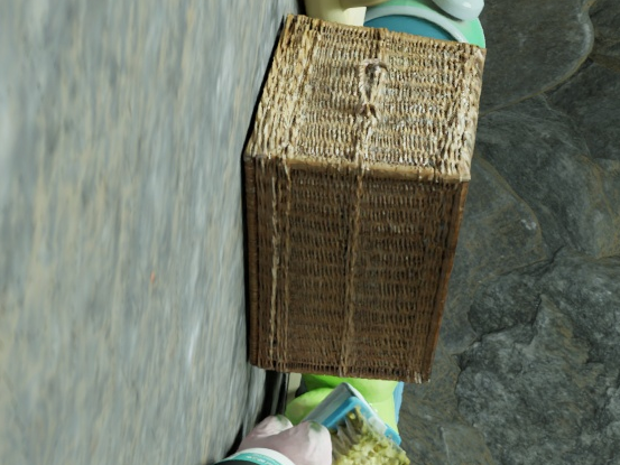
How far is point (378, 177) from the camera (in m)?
0.539
